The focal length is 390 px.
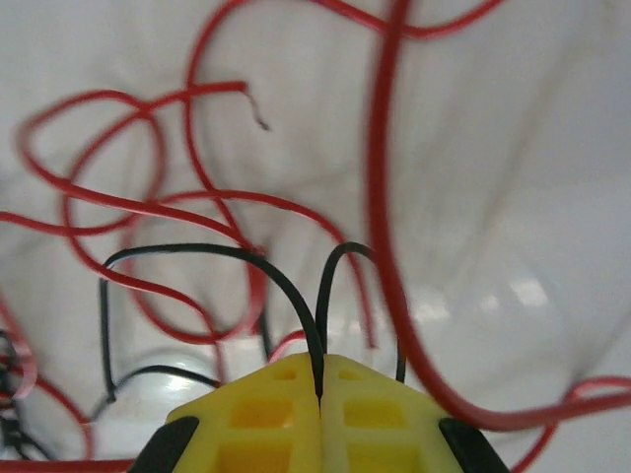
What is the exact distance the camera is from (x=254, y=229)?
0.445 feet

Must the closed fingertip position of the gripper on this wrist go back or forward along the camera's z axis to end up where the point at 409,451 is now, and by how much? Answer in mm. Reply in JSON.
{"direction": "back", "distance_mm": 35}

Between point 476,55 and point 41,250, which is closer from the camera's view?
point 476,55

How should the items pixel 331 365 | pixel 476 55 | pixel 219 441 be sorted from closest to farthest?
pixel 219 441
pixel 331 365
pixel 476 55

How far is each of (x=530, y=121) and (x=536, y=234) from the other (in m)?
0.035

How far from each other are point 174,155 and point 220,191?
0.80 inches

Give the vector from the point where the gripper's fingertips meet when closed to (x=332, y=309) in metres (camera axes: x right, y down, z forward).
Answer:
(0.006, -0.007, 0.046)

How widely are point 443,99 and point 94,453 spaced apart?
0.216 metres

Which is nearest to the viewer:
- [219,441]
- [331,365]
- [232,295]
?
[219,441]

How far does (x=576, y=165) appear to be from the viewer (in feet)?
0.373

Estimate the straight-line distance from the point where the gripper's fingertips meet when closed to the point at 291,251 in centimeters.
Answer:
5.2

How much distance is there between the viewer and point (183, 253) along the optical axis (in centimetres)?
14.4

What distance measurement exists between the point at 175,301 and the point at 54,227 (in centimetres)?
5.5

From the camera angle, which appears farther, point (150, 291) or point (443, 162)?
point (150, 291)

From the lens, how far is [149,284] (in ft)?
0.490

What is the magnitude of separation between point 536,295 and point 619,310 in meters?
0.026

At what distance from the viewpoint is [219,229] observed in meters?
0.135

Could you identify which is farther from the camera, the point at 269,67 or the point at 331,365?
the point at 269,67

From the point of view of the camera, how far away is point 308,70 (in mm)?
118

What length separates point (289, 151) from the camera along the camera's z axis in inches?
4.96

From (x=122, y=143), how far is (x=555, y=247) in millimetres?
148

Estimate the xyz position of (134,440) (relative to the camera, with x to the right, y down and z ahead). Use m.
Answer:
(-0.083, 0.094, 0.177)

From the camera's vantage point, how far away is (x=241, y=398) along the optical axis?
0.233 feet

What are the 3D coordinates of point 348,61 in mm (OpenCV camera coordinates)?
(10, -52, 115)

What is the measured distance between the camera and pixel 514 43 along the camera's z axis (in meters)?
0.107

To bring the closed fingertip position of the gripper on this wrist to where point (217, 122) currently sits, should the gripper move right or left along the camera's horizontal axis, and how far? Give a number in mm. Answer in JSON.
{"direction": "left", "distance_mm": 33}

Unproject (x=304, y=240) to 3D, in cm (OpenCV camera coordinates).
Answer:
(-0.3, 0.2, 13.4)
